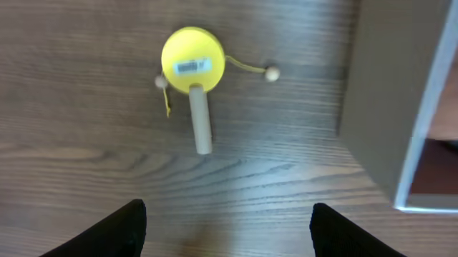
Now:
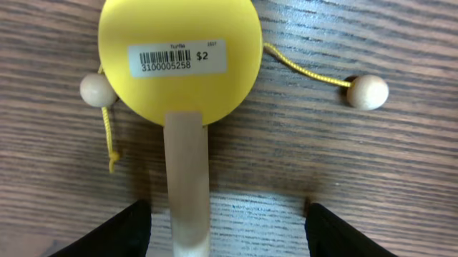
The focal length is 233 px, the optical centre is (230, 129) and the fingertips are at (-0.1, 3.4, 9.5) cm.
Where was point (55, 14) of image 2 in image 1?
[143, 51]
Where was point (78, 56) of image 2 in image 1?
[151, 67]
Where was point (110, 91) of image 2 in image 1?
[166, 81]
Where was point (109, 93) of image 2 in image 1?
[165, 82]
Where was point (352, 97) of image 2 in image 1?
[266, 76]
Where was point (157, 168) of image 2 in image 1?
[186, 114]
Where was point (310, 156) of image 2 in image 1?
[253, 104]
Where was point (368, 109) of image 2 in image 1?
[273, 81]
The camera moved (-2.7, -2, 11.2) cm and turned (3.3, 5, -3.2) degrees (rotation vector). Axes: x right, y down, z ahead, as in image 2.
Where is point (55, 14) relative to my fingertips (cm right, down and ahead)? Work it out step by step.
Same point in image 1: (143, 51)
Lens distortion: small
Without the rotation = (143, 51) rotated by (-3.3, -5, 3.2) degrees = (125, 58)
Disparity in x = 125 - 55 = 70 px
Pixels from centre = 125 - 230 = -105 px
Depth = (focal length * move right - pixels from centre * move ahead) / disparity = (233 * (-2.7) - (-105) * 11.2) / 70 = (-629.1 - (-1176)) / 70 = 546.9 / 70 = 7.8 cm
Right of the camera = (x - centre x) * depth / focal length = (55 - 230) * 7.8 / 233 = -5.9 cm
Down from the camera = (y - centre y) * depth / focal length = (14 - 129) * 7.8 / 233 = -3.8 cm
From the fingertips = (right, down, depth) - fingertips = (-5.9, -3.8, 7.8) - (-0.1, 3.4, 9.5) = (-5.8, -7.2, -1.7) cm
If I closed now, would that point be between the fingertips? no
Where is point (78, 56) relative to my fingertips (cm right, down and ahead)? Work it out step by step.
Same point in image 1: (151, 67)
Lens distortion: small
Without the rotation = (151, 67) rotated by (-3.3, -5, 3.2) degrees = (132, 74)
Disparity in x = 132 - 78 = 54 px
Pixels from centre = 132 - 230 = -98 px
Depth = (focal length * move right - pixels from centre * move ahead) / disparity = (233 * (-2.7) - (-98) * 11.2) / 54 = (-629.1 - (-1097.6)) / 54 = 468.5 / 54 = 8.7 cm
Right of the camera = (x - centre x) * depth / focal length = (78 - 230) * 8.7 / 233 = -5.7 cm
Down from the camera = (y - centre y) * depth / focal length = (56 - 129) * 8.7 / 233 = -2.7 cm
From the fingertips = (right, down, depth) - fingertips = (-5.7, -2.7, 8.7) - (-0.1, 3.4, 9.5) = (-5.6, -6.1, -0.8) cm
If I closed now, would that point be between the fingertips? no
